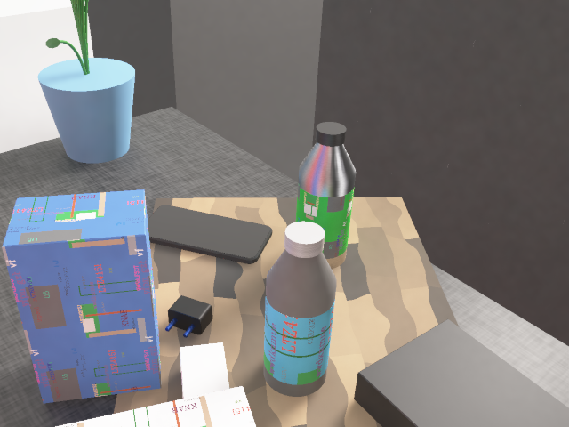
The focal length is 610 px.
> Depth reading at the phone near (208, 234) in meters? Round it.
around 0.70 meters
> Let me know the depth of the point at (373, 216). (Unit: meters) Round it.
around 0.76 meters
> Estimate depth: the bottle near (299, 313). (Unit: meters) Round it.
around 0.47 meters
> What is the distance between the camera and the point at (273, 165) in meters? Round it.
around 2.07 meters
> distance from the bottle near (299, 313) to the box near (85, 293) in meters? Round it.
around 0.16 meters
